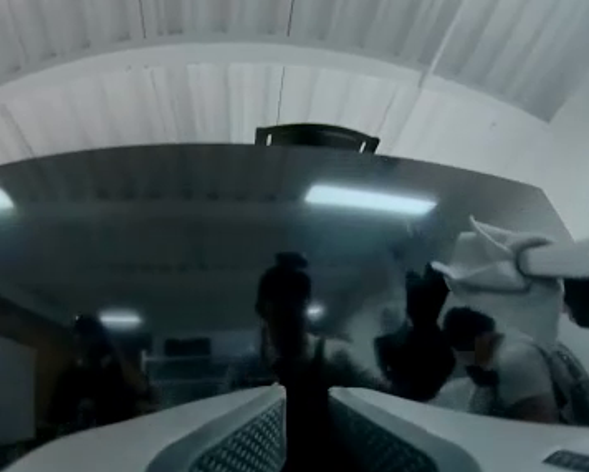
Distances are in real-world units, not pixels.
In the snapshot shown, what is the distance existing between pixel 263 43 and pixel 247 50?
0.356 ft

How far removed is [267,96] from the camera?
5.640ft

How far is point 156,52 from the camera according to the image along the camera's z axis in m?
1.26

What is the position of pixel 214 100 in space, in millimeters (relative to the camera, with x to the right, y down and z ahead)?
(-588, -1002, 1694)

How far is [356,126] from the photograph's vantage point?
2011 millimetres

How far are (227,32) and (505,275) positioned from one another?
5.790 ft

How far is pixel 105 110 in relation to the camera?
152.9 cm

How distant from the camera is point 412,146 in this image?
222.7 cm

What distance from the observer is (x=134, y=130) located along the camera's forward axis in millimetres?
1760

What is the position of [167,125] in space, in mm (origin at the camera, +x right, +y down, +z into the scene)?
(-998, -889, 1799)

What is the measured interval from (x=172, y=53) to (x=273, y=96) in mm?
744

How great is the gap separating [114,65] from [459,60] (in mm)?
2393

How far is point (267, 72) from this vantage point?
1.55 meters

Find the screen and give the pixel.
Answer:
(108, 274)

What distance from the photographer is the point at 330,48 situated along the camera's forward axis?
56.64 inches
